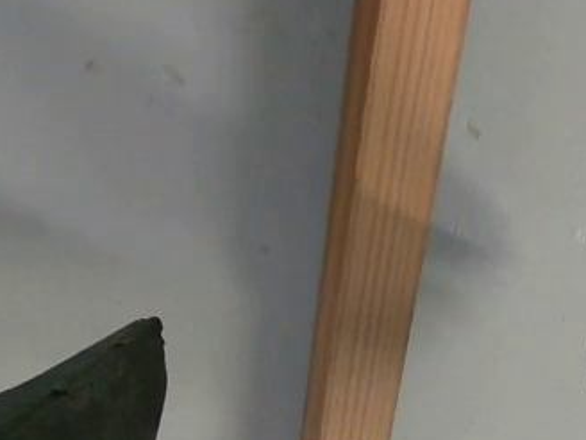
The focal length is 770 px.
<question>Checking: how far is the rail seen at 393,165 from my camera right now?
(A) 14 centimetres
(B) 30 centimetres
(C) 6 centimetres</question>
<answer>A</answer>
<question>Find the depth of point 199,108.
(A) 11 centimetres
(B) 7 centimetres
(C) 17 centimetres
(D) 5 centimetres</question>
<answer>C</answer>
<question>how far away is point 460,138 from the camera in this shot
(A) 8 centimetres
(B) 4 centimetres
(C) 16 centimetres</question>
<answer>C</answer>
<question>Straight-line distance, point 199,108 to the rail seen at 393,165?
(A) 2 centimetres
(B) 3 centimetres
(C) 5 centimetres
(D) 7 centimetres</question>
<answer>C</answer>
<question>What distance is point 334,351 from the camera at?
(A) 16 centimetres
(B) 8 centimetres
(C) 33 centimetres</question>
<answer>A</answer>
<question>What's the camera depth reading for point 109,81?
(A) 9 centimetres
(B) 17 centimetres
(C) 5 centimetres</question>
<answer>B</answer>
